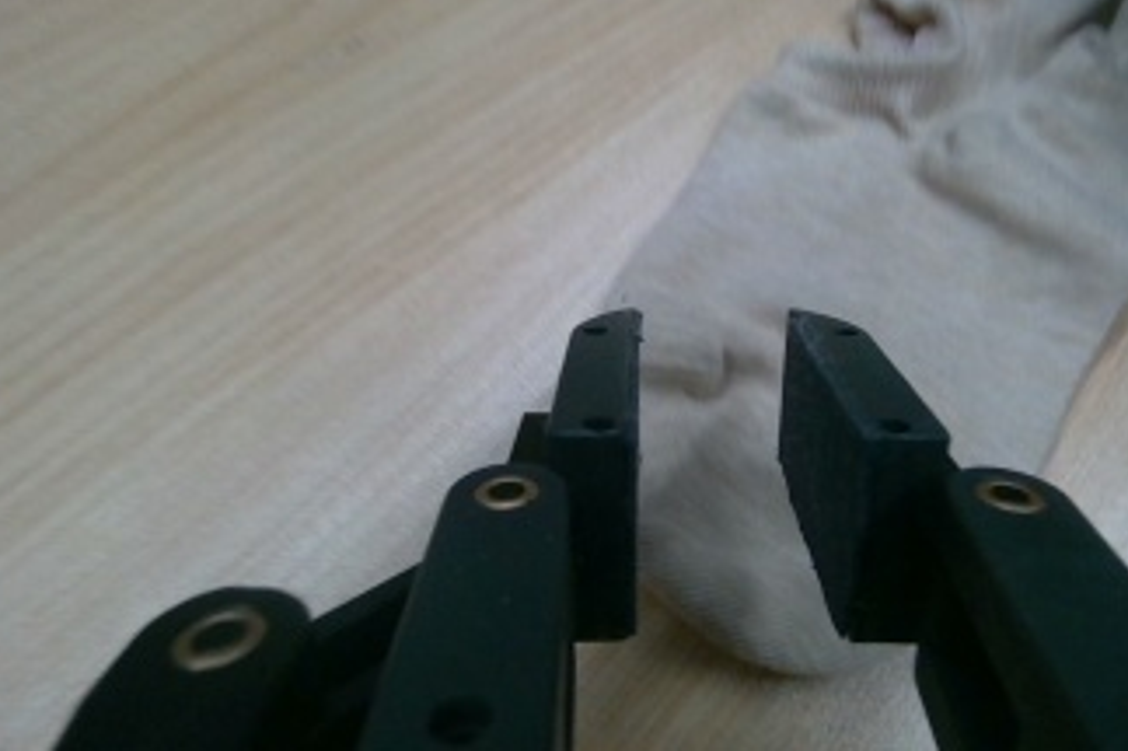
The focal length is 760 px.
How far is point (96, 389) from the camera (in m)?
0.133
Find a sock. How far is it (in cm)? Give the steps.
Pixel: (913, 200)
Edges: (702, 158), (1067, 405)
Span in pixels = √((1067 − 702)² + (405 − 158)²) = 441 px
Physical span ≈ 8.4 cm
Depth = focal length × physical span ÷ span in pixels = 760 × 8.4 ÷ 441 = 14.5 cm
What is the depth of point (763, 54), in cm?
17.8
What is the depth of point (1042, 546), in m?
0.062
